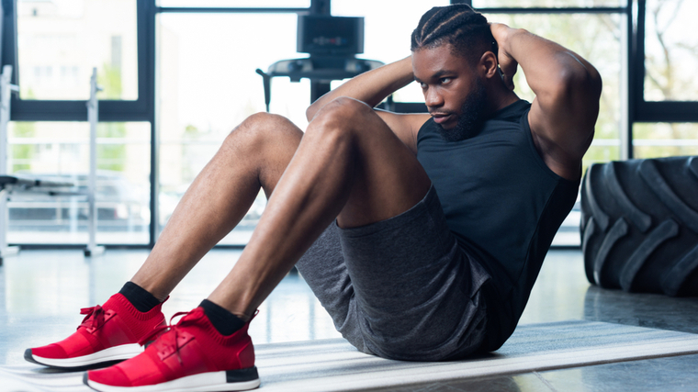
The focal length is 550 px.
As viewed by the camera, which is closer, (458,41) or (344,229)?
(344,229)

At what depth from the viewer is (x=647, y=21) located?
3.89m

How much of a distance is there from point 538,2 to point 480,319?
3543 mm

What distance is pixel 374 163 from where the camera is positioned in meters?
0.83

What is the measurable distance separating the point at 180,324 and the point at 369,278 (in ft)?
0.95

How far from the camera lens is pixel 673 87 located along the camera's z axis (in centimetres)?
388

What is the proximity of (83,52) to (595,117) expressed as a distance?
3930 millimetres

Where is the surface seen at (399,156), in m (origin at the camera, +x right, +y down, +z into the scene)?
(0.08, -0.06, 0.84)

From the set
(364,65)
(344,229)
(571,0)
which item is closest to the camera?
(344,229)

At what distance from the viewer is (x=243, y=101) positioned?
155 inches

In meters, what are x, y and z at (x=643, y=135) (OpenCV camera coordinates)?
(2.10, -0.43, 3.91)

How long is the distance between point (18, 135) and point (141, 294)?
3680 millimetres

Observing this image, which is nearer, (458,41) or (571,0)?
(458,41)

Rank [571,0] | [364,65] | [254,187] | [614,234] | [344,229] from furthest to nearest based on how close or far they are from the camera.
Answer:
1. [571,0]
2. [364,65]
3. [614,234]
4. [254,187]
5. [344,229]

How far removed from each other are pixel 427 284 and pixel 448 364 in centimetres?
21

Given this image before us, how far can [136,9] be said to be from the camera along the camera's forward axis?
3.88 meters

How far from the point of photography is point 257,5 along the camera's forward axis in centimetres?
391

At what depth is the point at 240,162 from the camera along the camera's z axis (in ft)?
3.27

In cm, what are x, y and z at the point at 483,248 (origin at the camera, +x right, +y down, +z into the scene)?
(24, 9, 98)

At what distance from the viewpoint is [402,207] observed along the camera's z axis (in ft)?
2.73

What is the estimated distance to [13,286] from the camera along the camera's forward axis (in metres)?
2.13

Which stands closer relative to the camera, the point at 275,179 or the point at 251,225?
the point at 275,179

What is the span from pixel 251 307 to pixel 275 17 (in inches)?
137
